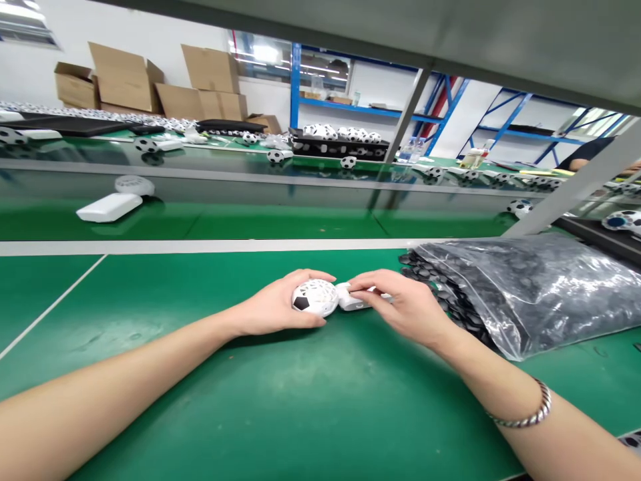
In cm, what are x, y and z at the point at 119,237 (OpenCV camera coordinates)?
(-36.6, -0.8, 40.9)

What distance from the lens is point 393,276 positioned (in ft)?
0.74

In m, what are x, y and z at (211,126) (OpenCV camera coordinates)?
(-0.967, -1.355, 1.943)

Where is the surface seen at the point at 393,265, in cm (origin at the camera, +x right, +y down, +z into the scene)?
(13.7, 6.2, 38.0)

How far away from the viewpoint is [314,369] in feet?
0.73

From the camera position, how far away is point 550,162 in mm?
3686

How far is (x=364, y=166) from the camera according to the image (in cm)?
112.4

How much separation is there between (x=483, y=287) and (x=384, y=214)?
129.53 inches

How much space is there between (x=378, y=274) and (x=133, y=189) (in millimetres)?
549

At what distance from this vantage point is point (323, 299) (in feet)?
0.80

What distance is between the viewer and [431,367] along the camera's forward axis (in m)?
0.24

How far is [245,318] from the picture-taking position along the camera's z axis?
21.5 centimetres

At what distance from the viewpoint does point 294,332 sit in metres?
0.26

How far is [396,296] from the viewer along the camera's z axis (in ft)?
0.66
